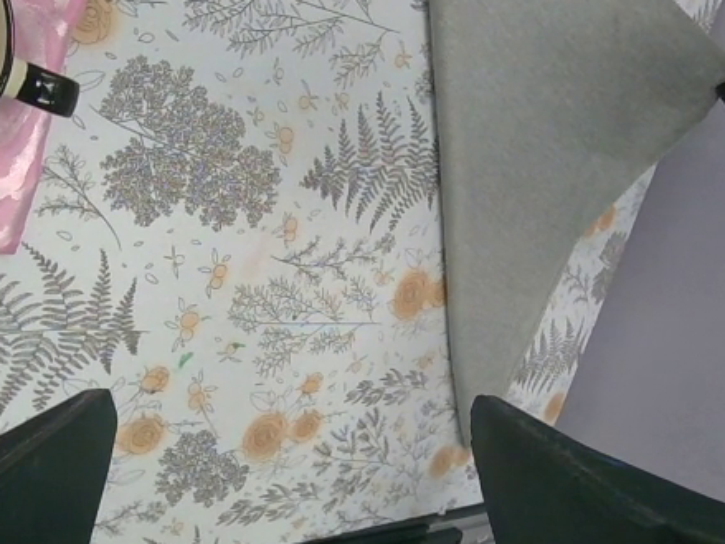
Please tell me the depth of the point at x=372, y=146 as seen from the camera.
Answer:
47.6 centimeters
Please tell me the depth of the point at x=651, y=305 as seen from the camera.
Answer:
83.0 centimeters
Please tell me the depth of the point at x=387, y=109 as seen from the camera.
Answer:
47.5 centimeters
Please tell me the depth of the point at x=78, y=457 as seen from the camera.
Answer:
11.7 centimeters
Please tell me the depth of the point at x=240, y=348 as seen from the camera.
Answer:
44.2 centimeters
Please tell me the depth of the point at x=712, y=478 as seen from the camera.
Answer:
76.3 centimeters
